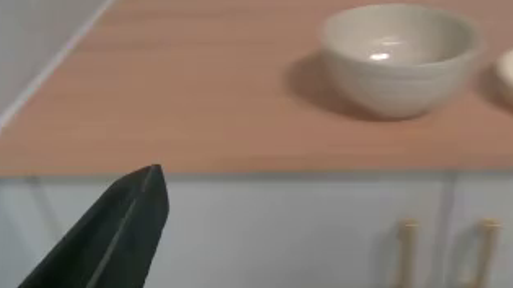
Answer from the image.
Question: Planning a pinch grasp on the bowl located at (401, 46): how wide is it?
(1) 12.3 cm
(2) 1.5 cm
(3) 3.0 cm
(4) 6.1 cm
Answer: 1

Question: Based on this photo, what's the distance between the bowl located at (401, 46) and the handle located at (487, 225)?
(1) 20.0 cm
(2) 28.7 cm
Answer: 1

